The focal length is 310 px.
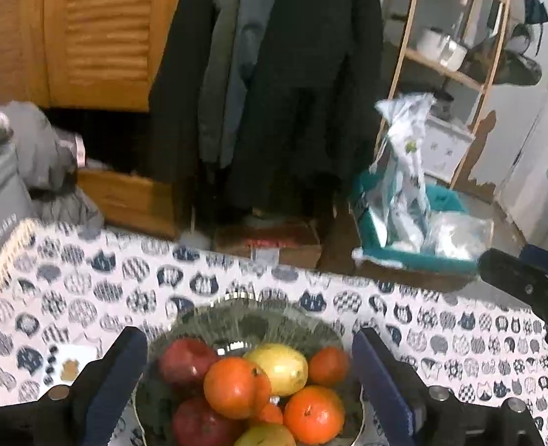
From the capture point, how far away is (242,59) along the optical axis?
1.566 ft

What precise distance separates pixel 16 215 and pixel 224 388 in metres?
0.454

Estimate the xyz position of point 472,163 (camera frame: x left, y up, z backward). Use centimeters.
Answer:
(-124.4, 39.1, -158.0)

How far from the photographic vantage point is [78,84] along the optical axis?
58.5 cm

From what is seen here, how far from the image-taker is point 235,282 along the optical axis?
0.410 m

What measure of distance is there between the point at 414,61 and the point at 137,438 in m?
1.185

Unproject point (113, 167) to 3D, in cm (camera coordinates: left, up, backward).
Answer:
(47.5, 17.5, -81.2)

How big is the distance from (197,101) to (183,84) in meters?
0.045

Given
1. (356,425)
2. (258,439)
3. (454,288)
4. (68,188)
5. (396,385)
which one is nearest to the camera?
(396,385)

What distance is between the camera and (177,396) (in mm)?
297

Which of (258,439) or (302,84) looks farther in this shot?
(302,84)

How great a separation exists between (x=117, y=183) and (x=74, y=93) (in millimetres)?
292

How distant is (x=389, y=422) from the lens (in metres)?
0.070

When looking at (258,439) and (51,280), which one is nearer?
(258,439)

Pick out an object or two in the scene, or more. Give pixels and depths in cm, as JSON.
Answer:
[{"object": "bowl", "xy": [200, 320], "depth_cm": 36.9}, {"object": "fruits", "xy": [250, 399], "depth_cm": 22.8}]

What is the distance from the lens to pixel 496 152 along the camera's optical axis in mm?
1499

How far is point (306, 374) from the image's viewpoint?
0.957 feet

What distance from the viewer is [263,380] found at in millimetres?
248
